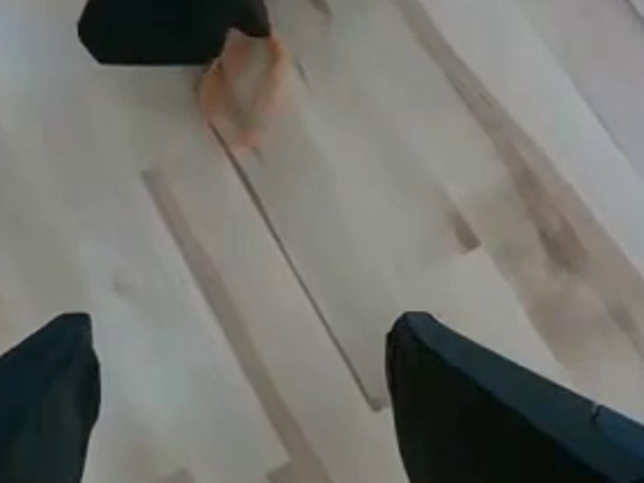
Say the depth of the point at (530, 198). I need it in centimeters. The point at (530, 198) is at a depth of 39.3 centimetres.
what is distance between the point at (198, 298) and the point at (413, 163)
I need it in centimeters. The distance from the point at (198, 298) to the point at (413, 163) is 12.8 centimetres.
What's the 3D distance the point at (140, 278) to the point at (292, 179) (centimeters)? The point at (140, 278) and the point at (292, 179) sit about 9.0 centimetres from each other.
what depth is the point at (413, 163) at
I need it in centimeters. From where the picture was taken, the point at (413, 163) is about 38.9 centimetres away.
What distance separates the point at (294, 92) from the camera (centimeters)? The distance between the lens and the point at (294, 92) is 38.9 centimetres.
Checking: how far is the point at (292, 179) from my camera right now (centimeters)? In camera coordinates, the point at (292, 179) has a depth of 37.7 centimetres.
